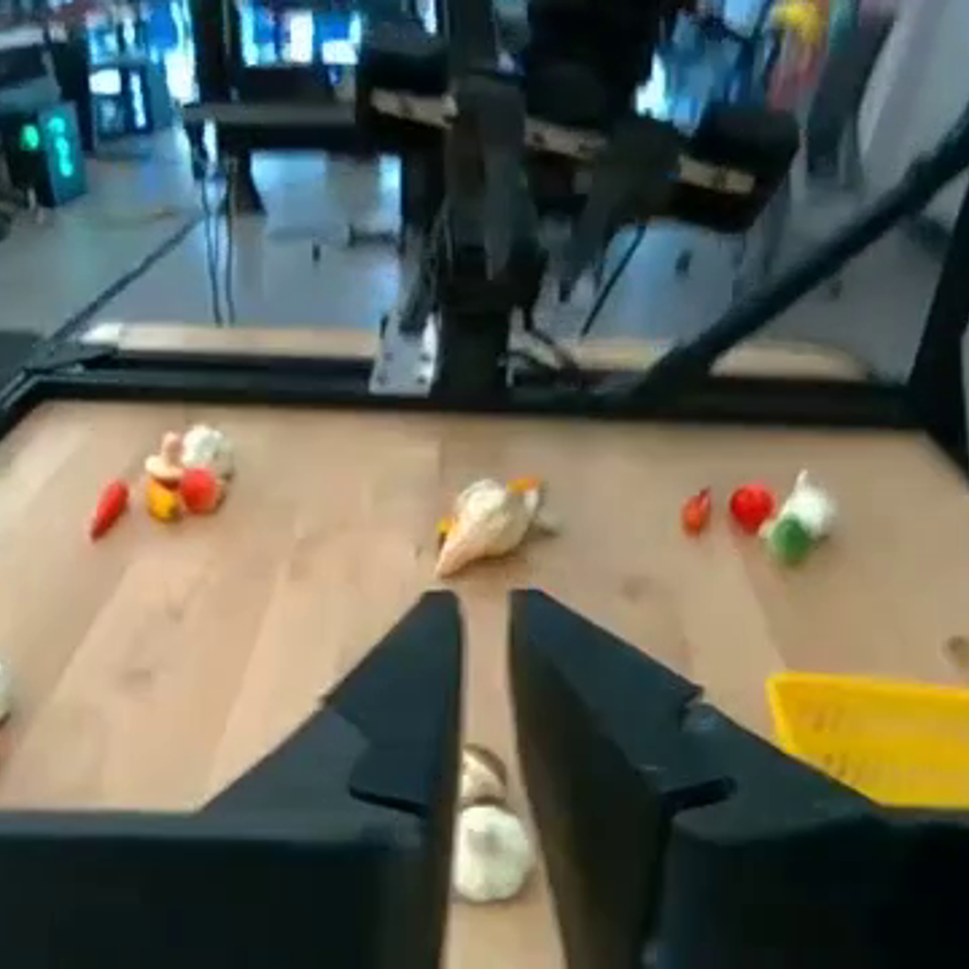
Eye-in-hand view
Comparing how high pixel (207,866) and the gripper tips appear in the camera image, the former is lower.
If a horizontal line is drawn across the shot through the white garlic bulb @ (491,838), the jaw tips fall above it.
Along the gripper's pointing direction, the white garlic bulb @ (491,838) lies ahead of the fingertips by 0.175 metres.
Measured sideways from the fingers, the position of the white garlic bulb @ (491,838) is 0.022 metres right.
